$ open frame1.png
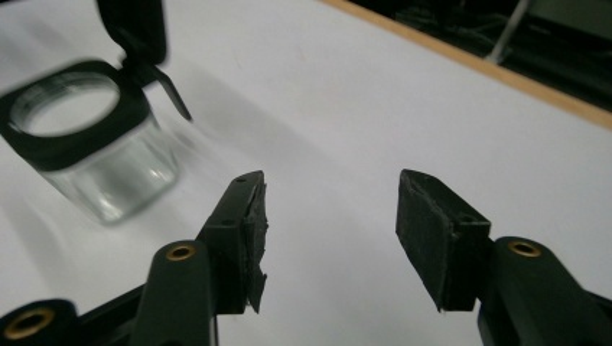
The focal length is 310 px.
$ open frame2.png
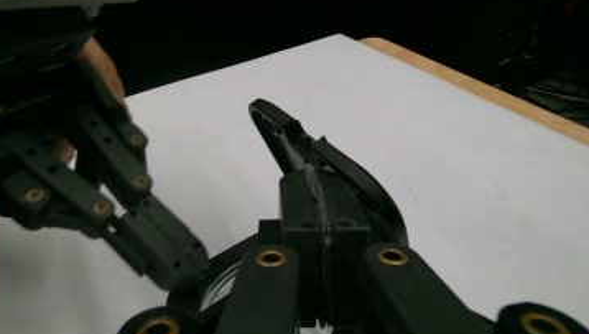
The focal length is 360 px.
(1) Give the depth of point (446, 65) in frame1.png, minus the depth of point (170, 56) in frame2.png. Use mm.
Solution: -363 mm
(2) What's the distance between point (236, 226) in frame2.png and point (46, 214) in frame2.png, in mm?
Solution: 162 mm
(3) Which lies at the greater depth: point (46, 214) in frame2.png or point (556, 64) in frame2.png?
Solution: point (556, 64) in frame2.png
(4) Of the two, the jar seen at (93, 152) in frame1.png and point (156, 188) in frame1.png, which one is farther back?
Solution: point (156, 188) in frame1.png
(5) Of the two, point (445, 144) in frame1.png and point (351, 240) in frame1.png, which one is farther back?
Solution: point (445, 144) in frame1.png
